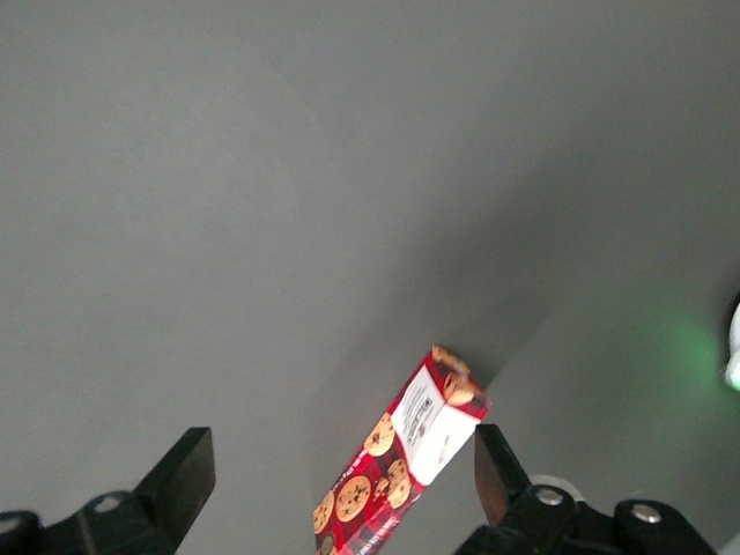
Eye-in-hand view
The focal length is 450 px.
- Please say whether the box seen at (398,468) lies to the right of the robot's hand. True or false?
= True.
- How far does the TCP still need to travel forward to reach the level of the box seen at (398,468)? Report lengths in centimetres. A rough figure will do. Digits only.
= 22
